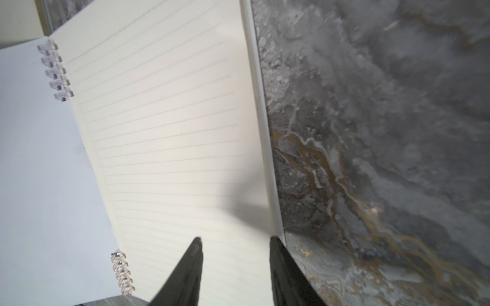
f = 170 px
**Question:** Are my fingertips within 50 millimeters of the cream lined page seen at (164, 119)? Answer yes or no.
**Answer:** no

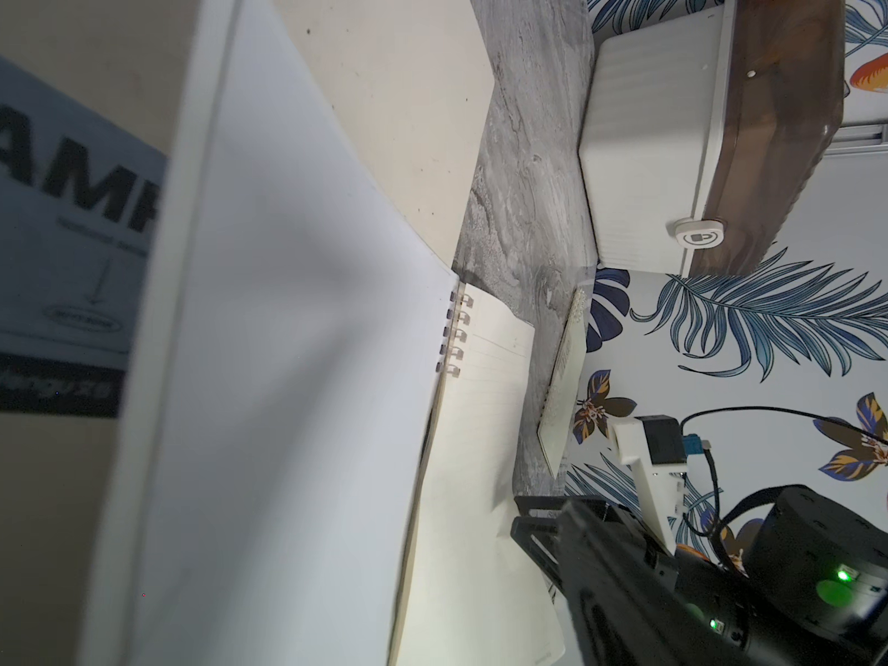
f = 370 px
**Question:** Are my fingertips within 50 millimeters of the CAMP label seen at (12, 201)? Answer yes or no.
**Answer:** no

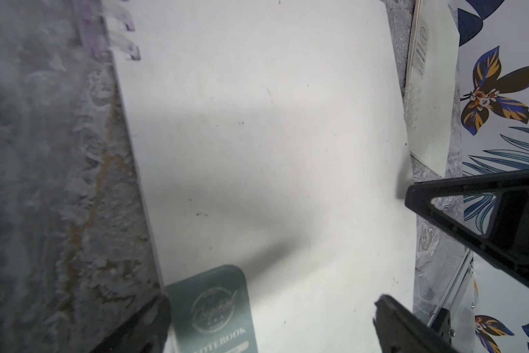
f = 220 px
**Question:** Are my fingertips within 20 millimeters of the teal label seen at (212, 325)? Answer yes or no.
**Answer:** no

